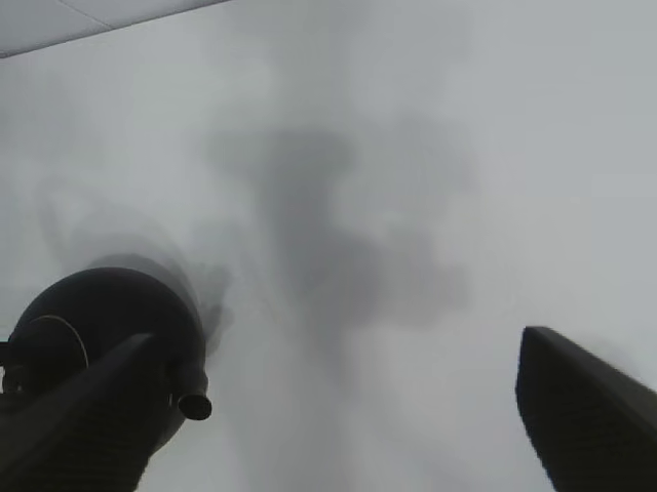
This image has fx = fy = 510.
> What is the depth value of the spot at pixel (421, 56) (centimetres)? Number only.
32.9
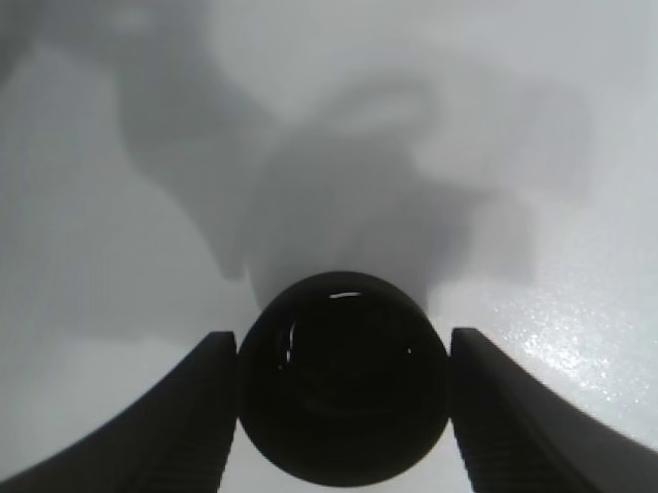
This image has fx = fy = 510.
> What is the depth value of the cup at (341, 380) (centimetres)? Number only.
14.7
